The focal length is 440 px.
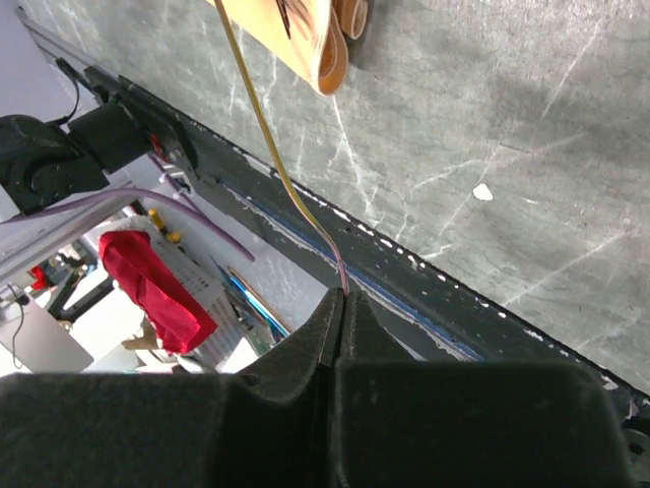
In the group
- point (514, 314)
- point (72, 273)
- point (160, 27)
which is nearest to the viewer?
point (514, 314)

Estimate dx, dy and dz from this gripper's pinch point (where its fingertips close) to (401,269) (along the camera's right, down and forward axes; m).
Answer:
(0.042, -0.001, 0.139)

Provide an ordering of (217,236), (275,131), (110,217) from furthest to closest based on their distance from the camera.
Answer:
(110,217) > (217,236) > (275,131)

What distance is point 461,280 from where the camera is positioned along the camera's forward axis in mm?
245

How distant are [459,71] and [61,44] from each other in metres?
0.59

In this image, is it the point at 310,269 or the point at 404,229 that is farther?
the point at 310,269

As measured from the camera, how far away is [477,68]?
6.01 inches

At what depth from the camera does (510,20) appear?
133 millimetres

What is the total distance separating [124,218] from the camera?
0.86 m

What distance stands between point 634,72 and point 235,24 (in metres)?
0.21

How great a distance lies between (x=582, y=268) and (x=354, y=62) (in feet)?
0.44

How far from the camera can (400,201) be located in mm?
241

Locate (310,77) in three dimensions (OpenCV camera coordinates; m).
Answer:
(-0.006, -0.071, 0.190)

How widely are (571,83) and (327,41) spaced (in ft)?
0.31

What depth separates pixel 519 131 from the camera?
156 millimetres

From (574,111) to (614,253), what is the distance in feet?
0.19

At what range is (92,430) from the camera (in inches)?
1.28

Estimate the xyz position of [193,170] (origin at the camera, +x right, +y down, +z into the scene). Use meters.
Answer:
(-0.134, -0.076, 0.465)

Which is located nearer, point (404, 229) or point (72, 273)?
point (404, 229)

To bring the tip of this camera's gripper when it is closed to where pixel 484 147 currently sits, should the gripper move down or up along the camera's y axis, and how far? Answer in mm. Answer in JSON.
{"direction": "up", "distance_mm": 57}

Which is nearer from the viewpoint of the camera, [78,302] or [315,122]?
[315,122]

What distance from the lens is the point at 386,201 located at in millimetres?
252

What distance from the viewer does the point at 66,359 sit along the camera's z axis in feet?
3.35

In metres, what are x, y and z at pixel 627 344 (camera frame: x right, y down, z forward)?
(0.132, 0.044, 0.180)

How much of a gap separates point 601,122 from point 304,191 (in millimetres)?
218

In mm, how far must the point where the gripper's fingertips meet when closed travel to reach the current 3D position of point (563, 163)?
90

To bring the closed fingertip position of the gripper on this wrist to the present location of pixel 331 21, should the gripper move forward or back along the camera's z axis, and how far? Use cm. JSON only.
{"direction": "forward", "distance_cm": 2.0}
